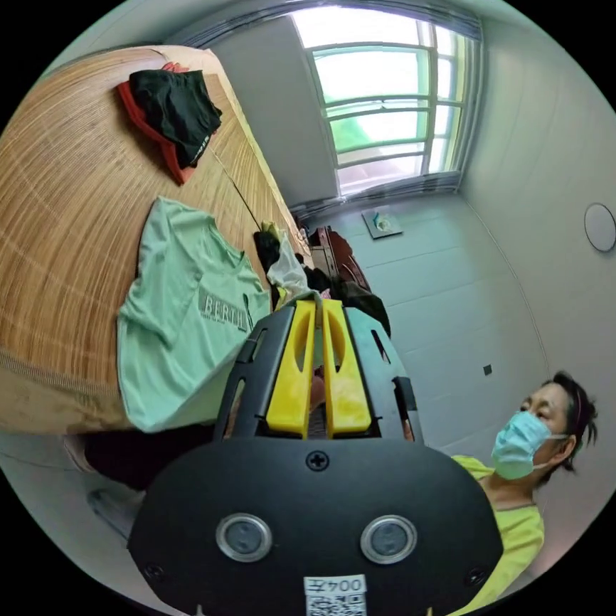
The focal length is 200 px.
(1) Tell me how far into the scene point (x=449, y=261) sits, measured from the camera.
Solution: 1.97 meters
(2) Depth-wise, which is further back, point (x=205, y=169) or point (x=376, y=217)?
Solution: point (x=376, y=217)
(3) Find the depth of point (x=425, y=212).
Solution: 2.23 meters
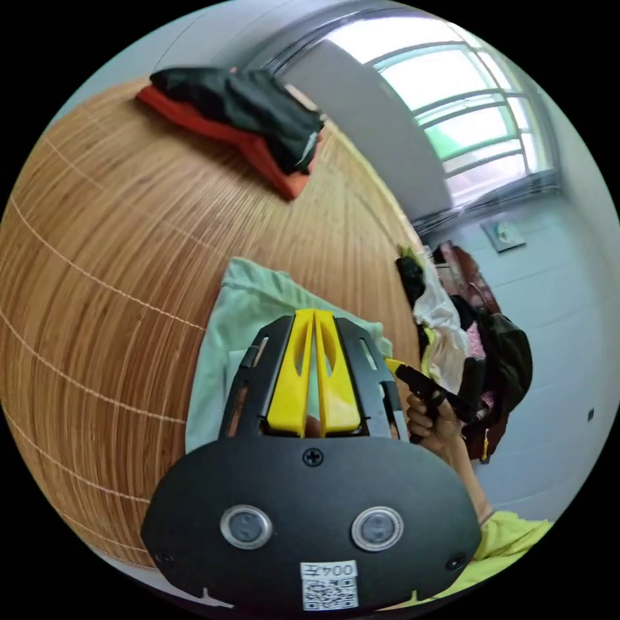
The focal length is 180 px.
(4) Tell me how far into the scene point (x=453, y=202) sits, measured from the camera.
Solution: 1.46 meters
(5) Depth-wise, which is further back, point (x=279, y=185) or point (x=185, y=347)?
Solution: point (x=279, y=185)
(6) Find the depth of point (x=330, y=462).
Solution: 0.04 meters
